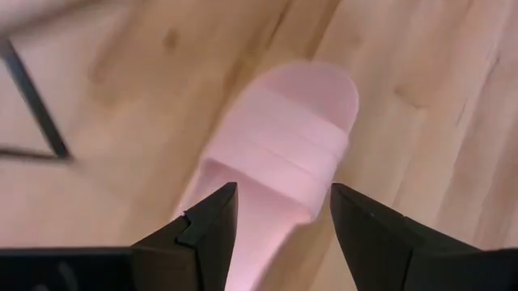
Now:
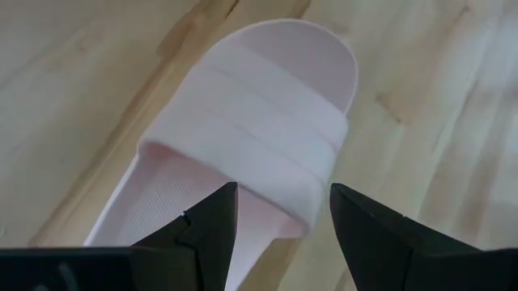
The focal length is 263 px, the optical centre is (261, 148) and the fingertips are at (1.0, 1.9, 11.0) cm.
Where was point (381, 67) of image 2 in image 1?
[395, 64]
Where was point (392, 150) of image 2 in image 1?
[414, 134]
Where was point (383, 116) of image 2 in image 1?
[402, 106]
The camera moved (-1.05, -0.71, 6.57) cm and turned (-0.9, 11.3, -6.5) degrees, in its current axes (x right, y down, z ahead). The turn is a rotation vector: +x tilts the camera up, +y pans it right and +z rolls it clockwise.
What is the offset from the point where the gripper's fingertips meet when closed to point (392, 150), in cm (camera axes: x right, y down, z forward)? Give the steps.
Match in image 1: (414, 134)
Lens distortion: small
Without the rotation = (414, 134) rotated by (0.9, -11.3, 6.5) degrees = (352, 144)
Parallax in x = 352 - 392 = -40 px
Pixels from centre = 352 - 261 = 91 px
Depth = (focal length * move right - pixels from centre * move ahead) / parallax = (263 * (-1.05) - 91 * 6.57) / (-40) = (-276.15 - 597.87) / (-40) = -874.02 / (-40) = 21.9 cm
Right of the camera = (x - centre x) * depth / focal length = (392 - 261) * 21.9 / 263 = 10.9 cm
Down from the camera = (y - centre y) * depth / focal length = (150 - 148) * 21.9 / 263 = 0.2 cm
Offset = (right, down, depth) - fingertips = (10.9, 0.2, 21.9) - (1.0, 1.9, 11.0) = (9.9, -1.7, 10.9) cm
If I closed now, would that point be between the fingertips? no
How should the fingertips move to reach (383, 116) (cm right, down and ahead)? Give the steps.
Match in image 1: (402, 106)
Lens distortion: small
Without the rotation = (402, 106) rotated by (0.9, -11.3, 6.5) degrees = (345, 117)
Parallax in x = 345 - 383 = -38 px
Pixels from centre = 345 - 261 = 84 px
Depth = (focal length * move right - pixels from centre * move ahead) / parallax = (263 * (-1.05) - 84 * 6.57) / (-38) = (-276.15 - 551.88) / (-38) = -828.03 / (-38) = 21.8 cm
Right of the camera = (x - centre x) * depth / focal length = (383 - 261) * 21.8 / 263 = 10.1 cm
Down from the camera = (y - centre y) * depth / focal length = (116 - 148) * 21.8 / 263 = -2.7 cm
Offset = (right, down, depth) - fingertips = (10.1, -2.7, 21.8) - (1.0, 1.9, 11.0) = (9.1, -4.6, 10.8) cm
If I closed now, would that point be between the fingertips? no
